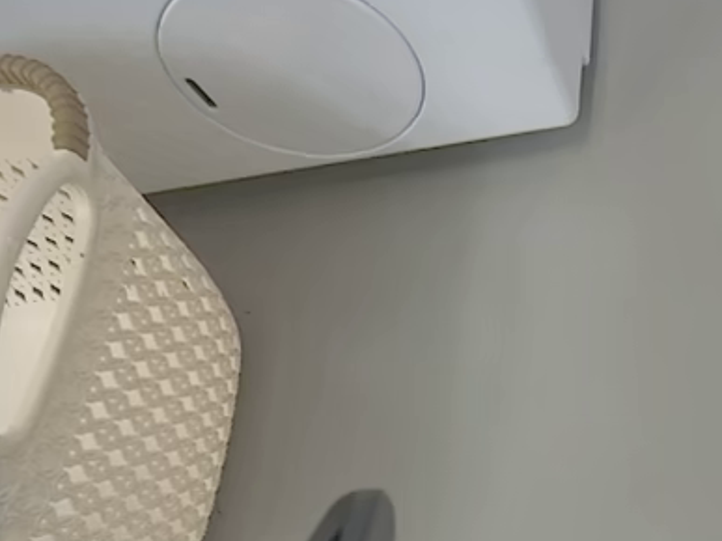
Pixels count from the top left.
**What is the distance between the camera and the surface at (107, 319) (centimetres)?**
33.7

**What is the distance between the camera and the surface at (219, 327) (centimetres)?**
40.5

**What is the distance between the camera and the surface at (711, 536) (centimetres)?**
28.3

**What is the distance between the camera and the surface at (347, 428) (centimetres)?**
37.6

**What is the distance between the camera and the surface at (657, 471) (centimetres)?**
30.4

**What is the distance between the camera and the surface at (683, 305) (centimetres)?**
33.2

